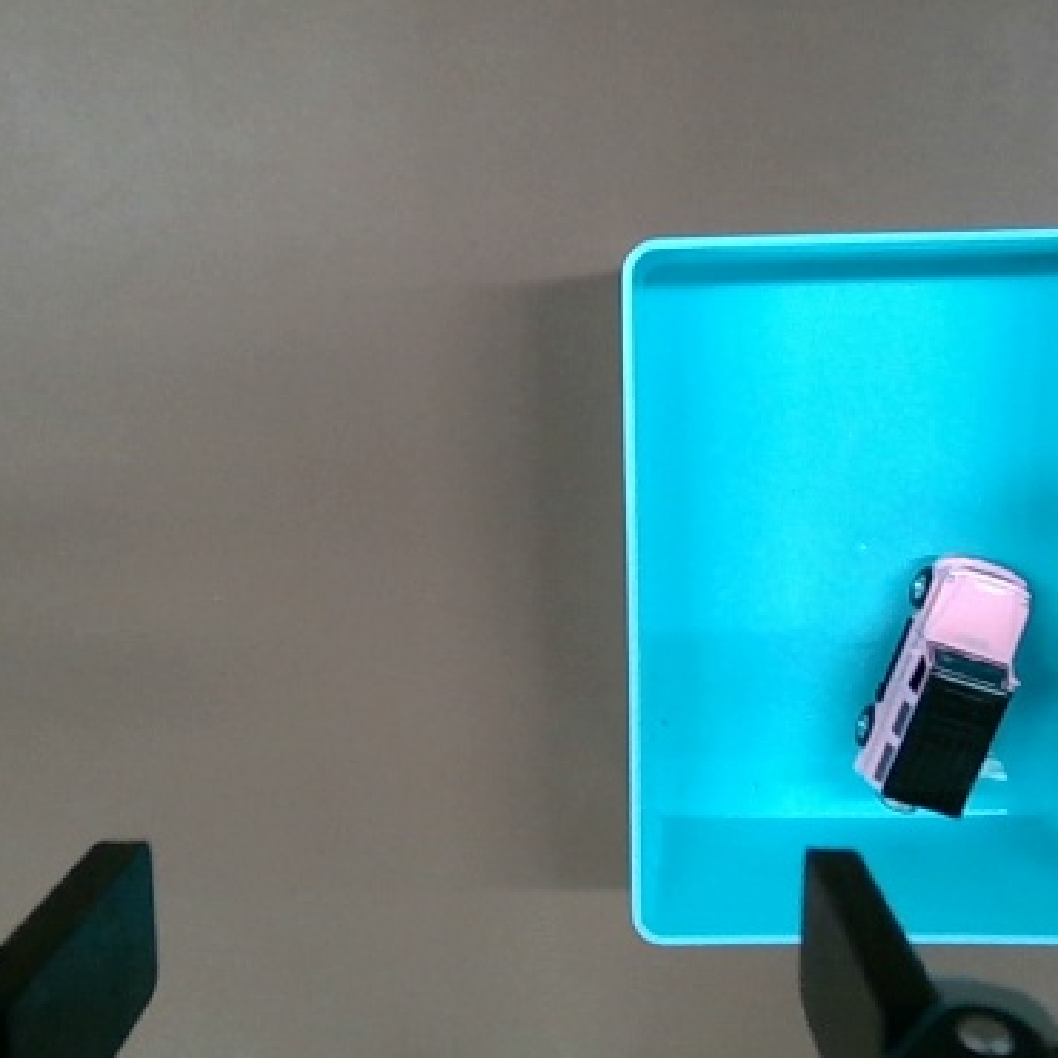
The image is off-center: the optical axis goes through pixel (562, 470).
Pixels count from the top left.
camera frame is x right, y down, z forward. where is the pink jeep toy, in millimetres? (180, 128, 543)
